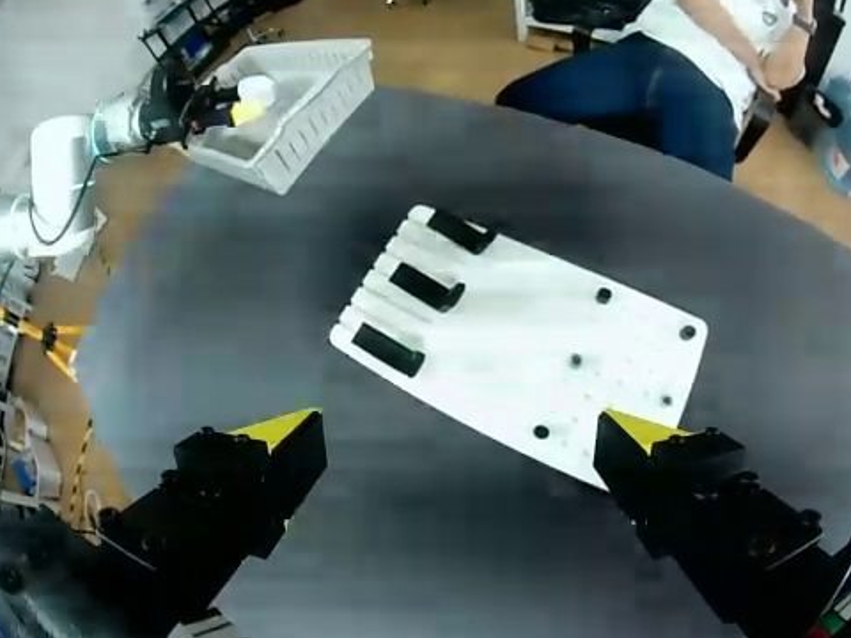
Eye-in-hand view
Input: need width of the board at (529,344)
Report lengths in mm.
Output: About 159 mm.
Input: Which one's further back, the grey basket at (307,94) or the board at (529,344)?
Output: The grey basket is further.
Input: How far would I have to move to get from the board at (529,344) to the grey basket at (307,94) in a straight line? Report lengths in mm.
Output: It's about 373 mm.
